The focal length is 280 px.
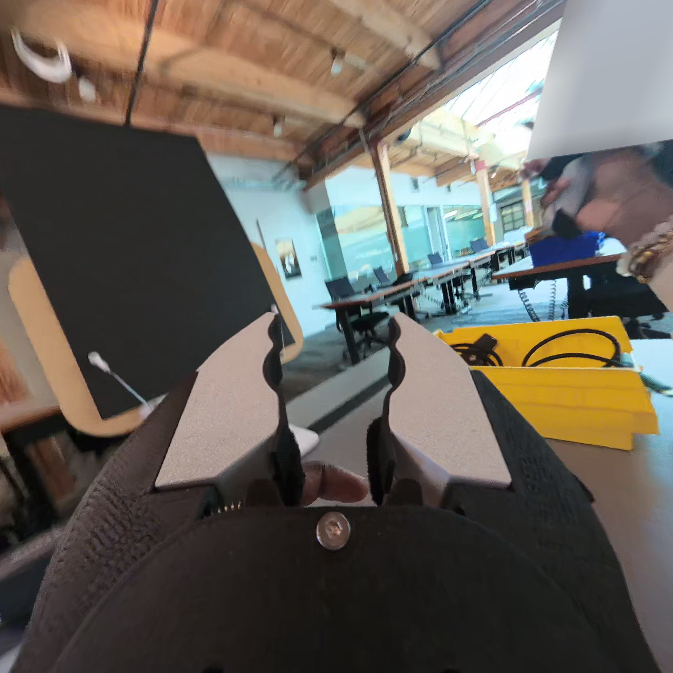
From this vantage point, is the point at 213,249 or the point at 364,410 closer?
the point at 213,249

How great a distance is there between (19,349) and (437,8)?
6.763m

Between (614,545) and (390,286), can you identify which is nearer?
(614,545)

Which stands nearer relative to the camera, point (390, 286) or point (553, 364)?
point (553, 364)

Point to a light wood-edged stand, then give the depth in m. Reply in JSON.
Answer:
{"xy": [47, 360], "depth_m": 0.311}

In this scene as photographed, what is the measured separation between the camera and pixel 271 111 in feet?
12.941

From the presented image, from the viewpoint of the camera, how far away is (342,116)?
4077 mm

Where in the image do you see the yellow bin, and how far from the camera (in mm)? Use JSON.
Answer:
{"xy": [557, 404], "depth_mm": 334}

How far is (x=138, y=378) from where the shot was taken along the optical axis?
354mm

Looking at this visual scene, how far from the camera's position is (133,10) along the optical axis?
2297mm

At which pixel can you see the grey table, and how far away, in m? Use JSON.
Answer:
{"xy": [601, 473], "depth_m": 0.293}

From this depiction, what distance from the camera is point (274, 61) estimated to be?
3134 millimetres

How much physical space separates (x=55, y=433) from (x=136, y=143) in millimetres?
1366

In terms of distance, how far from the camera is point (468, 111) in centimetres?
481.9

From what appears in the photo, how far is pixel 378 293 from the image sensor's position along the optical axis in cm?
255.3

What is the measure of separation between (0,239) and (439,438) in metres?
7.613

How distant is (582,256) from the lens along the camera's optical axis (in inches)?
56.62

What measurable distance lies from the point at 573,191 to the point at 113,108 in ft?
15.369

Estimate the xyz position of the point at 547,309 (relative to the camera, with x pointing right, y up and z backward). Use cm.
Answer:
(230.6, 29.7, -308.8)

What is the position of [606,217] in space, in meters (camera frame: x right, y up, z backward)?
(0.291, 0.129, -0.305)
